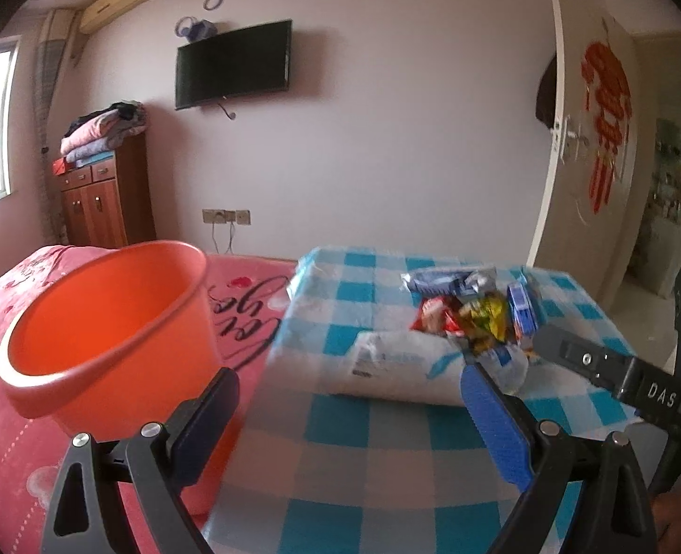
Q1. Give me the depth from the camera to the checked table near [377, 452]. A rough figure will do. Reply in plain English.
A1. From the lens, the checked table near [377, 452] is about 8 in away.

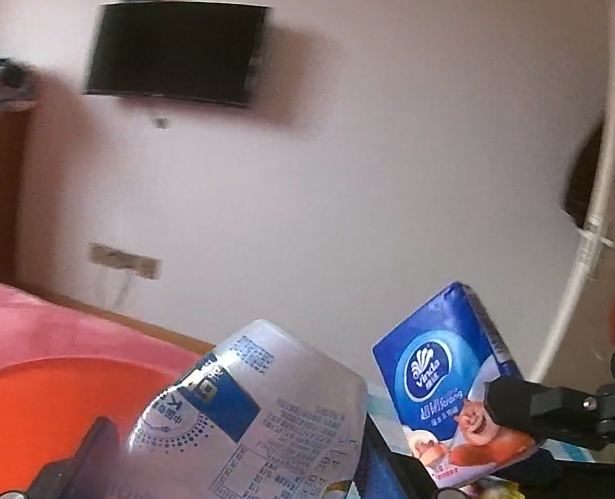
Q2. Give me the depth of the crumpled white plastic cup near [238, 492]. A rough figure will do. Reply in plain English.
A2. From the lens, the crumpled white plastic cup near [238, 492] is about 4 in away.

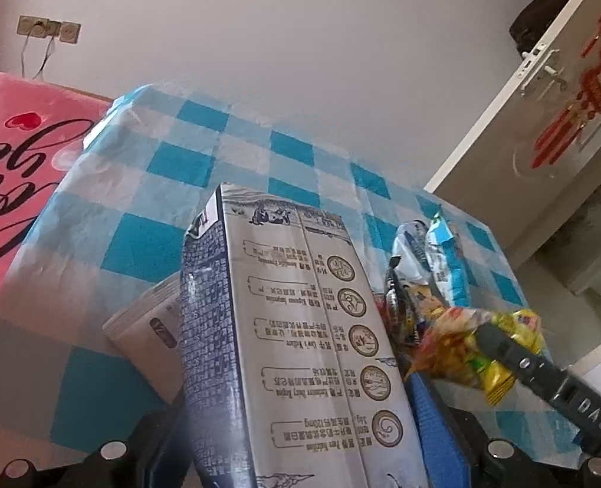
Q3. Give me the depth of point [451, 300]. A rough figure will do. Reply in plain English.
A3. From the lens, point [451, 300] is about 13 in away.

